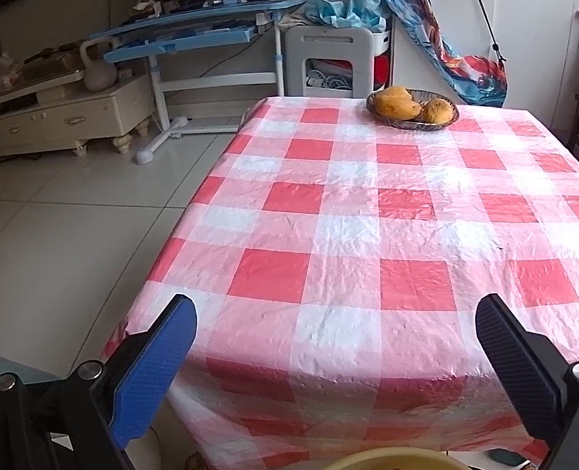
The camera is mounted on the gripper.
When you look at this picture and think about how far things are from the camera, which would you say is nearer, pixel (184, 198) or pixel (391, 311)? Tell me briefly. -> Pixel (391, 311) is nearer the lens.
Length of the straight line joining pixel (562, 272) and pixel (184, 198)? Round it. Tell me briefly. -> I get 110 cm.
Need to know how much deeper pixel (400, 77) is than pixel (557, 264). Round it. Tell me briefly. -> Around 96 cm deeper.
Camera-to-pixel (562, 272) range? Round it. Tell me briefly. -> 23 cm.
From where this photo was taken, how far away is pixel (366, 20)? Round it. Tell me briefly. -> It's 106 cm away.
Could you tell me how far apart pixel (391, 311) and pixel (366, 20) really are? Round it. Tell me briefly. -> Looks like 118 cm.
